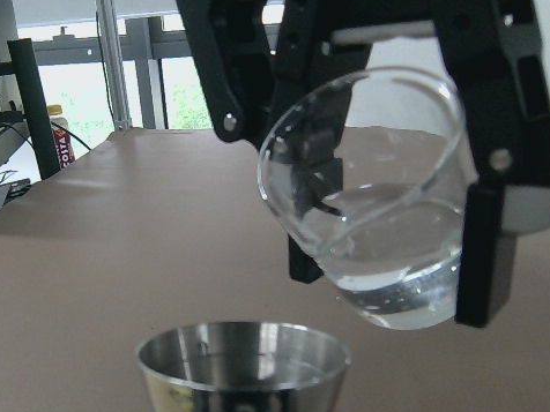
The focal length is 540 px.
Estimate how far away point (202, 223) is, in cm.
72.3
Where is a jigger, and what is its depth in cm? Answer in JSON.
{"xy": [242, 391], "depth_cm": 9.7}
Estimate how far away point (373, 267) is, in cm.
13.3
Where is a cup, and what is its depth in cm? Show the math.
Location: (365, 163)
Opposite edges: (349, 303), (376, 69)
Apparent size = √((376 - 349)² + (303 - 69)²) = 236 px
True size ≈ 6.0 cm
Depth = focal length × true size / apparent size = 540 × 6.0 / 236 = 13.7 cm
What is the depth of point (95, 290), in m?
0.583
